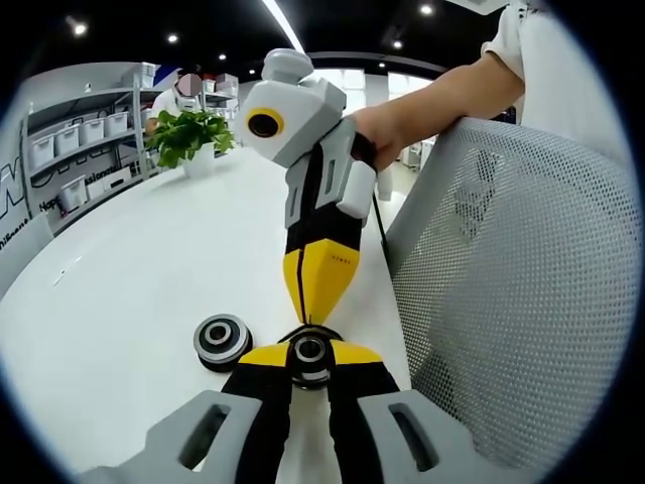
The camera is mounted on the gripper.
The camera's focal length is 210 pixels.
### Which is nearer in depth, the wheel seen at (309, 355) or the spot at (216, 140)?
the wheel seen at (309, 355)

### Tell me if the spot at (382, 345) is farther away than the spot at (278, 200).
nope

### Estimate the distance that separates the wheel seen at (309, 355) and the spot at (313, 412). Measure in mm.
around 40 mm

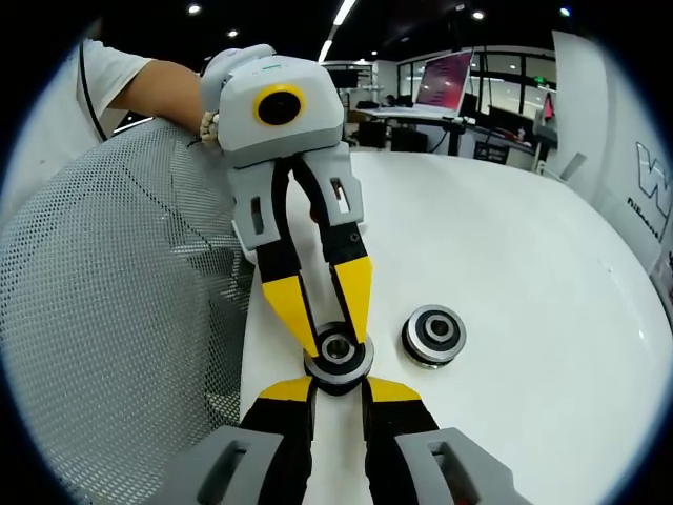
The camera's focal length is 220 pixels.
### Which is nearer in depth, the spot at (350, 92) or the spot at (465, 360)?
the spot at (465, 360)

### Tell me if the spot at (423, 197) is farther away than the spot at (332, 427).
yep

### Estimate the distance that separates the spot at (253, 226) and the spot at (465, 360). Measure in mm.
around 166 mm

